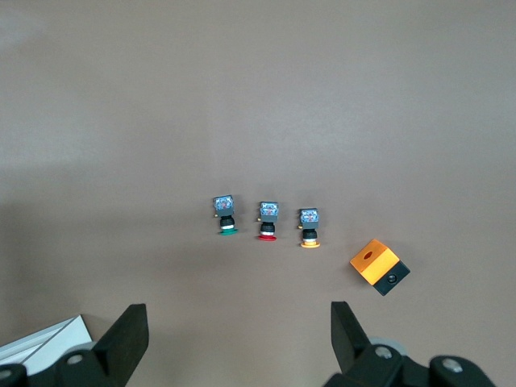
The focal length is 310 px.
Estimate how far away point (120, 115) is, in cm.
62.8
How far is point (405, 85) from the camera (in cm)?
62.0
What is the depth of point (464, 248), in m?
0.659
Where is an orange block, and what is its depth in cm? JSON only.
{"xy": [375, 260], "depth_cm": 58.8}
